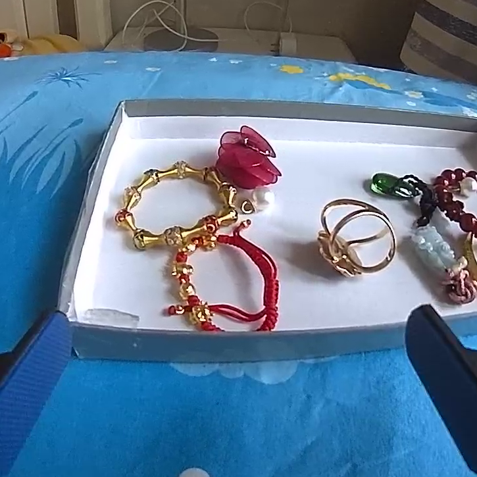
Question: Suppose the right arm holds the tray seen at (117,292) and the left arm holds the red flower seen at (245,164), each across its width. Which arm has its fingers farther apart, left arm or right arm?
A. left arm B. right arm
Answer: B. right arm

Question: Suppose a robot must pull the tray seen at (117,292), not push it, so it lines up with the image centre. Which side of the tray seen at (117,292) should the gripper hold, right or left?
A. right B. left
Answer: A. right

